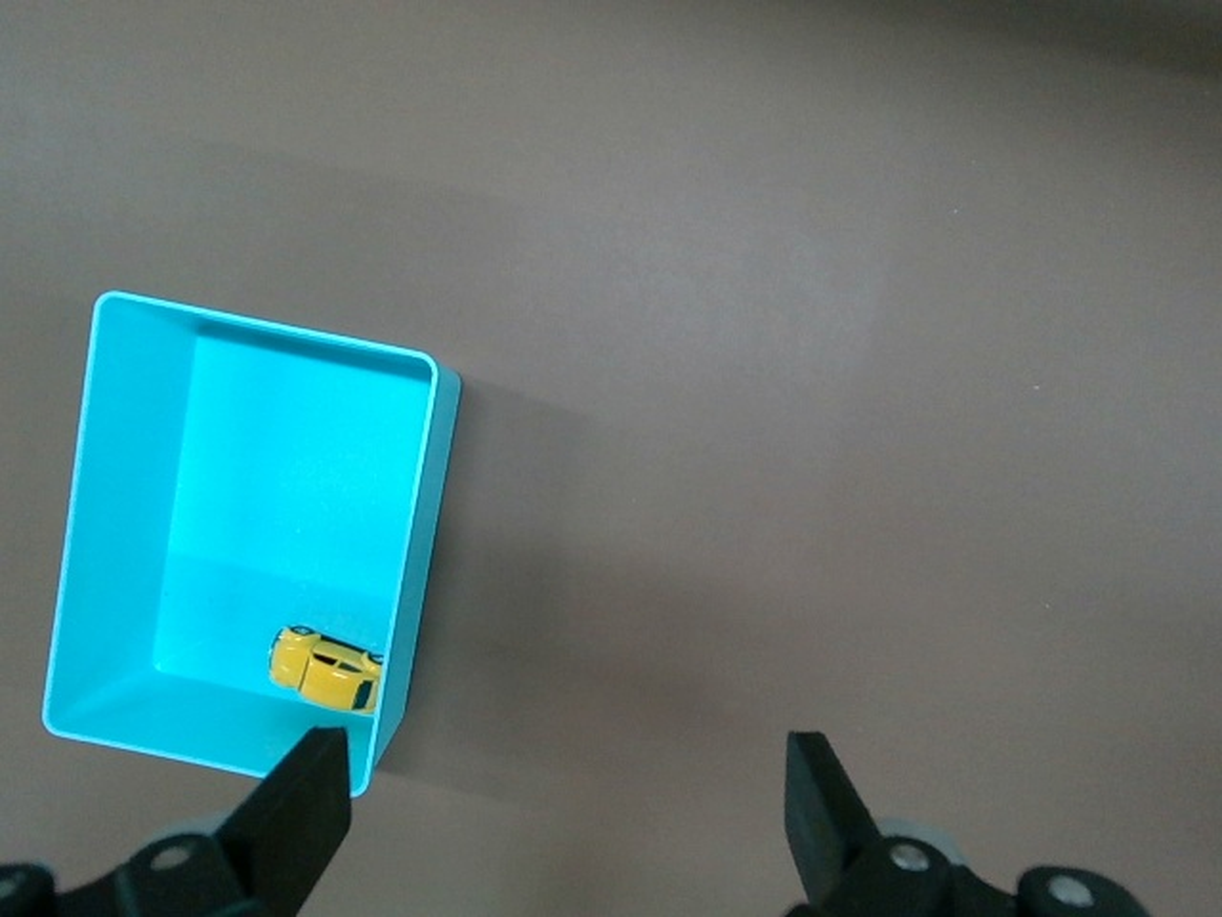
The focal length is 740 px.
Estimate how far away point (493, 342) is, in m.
0.599
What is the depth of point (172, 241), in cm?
60.2
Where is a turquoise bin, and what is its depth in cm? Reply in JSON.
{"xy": [260, 472], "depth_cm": 61.4}
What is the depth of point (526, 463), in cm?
60.7
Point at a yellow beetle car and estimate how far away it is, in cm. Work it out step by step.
Pixel: (333, 673)
Endpoints: (313, 702), (337, 640)
Apparent size = sqrt((337 - 313)**2 + (702 - 640)**2) = 66 px
Real size ~ 5.1 cm
Distance = focal length * real size / apparent size = 740 * 5.1 / 66 = 57.2 cm
